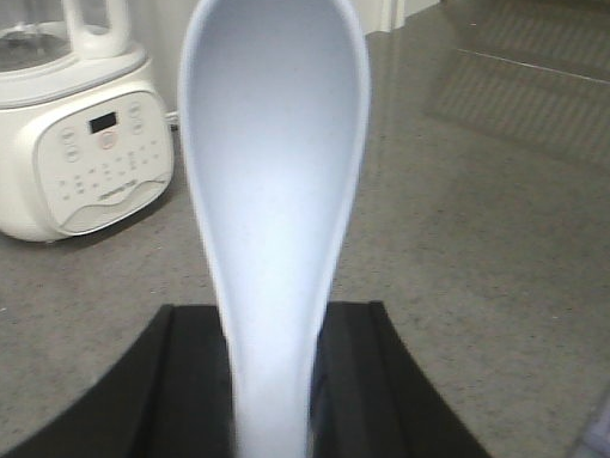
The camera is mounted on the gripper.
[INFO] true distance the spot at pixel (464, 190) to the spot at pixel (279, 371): 25.6 inches
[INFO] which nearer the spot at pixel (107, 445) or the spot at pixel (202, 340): The spot at pixel (107, 445)
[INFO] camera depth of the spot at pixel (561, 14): 48.0 inches
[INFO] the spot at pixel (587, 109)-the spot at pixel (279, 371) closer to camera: The spot at pixel (279, 371)
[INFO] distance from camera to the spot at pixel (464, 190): 28.3 inches
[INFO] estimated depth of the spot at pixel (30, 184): 21.2 inches
